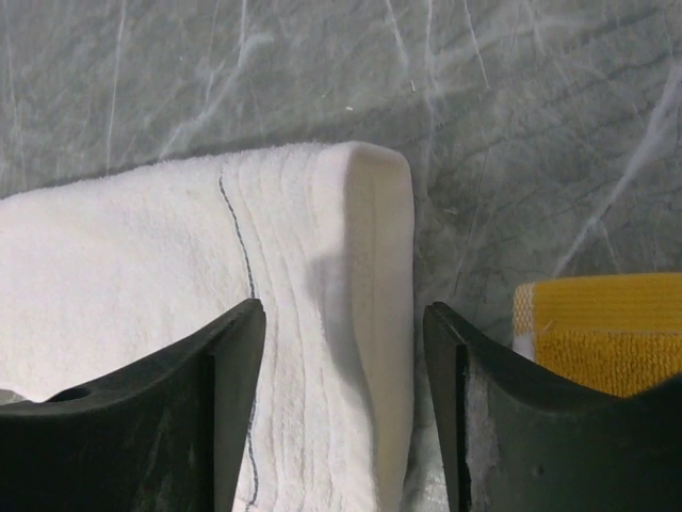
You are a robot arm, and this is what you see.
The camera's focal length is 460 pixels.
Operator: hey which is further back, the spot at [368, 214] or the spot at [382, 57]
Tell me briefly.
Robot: Looks like the spot at [382, 57].
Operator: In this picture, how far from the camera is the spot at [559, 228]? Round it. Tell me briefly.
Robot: Roughly 13 centimetres from the viewpoint.
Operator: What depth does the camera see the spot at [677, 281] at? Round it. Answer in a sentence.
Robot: Its depth is about 11 centimetres.
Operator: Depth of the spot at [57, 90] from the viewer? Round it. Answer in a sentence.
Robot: Its depth is about 34 centimetres.
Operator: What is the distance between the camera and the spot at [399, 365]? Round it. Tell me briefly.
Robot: Depth: 15 centimetres.
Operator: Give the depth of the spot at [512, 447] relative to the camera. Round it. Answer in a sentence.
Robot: The camera is 6 centimetres from the spot at [512, 447].
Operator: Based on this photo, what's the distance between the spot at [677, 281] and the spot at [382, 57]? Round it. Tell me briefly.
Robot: About 12 centimetres apart.
